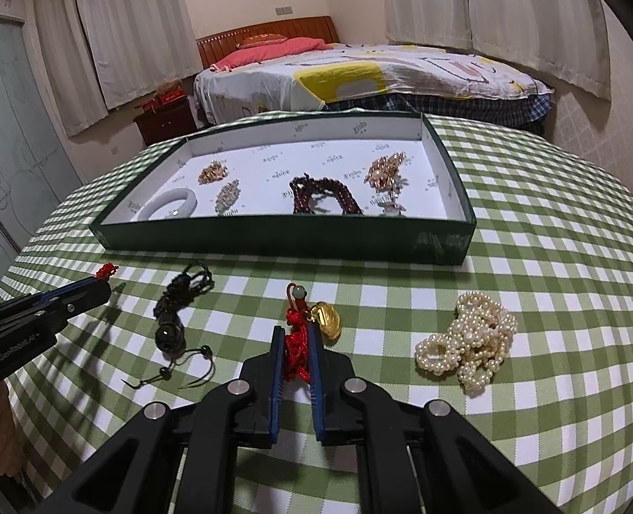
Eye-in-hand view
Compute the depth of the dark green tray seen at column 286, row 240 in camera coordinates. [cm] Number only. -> 16.9
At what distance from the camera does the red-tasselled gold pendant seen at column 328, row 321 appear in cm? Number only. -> 13.2
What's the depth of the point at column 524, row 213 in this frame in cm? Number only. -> 18.4
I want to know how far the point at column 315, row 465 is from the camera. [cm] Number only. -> 9.0
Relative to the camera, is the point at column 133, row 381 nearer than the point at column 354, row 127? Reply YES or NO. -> YES
